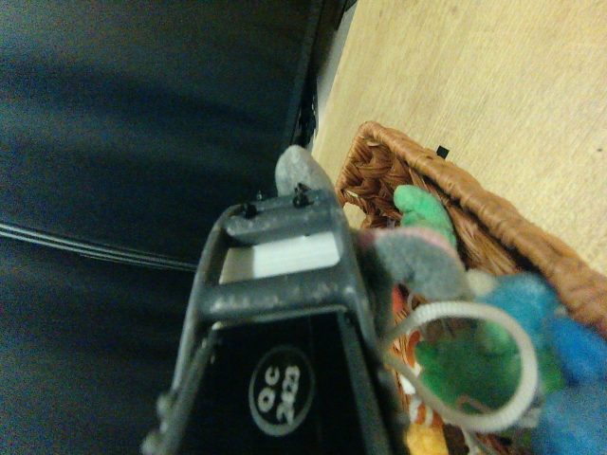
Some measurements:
The distance between the lens and the spot at pixel column 275, row 21 is 414 mm.
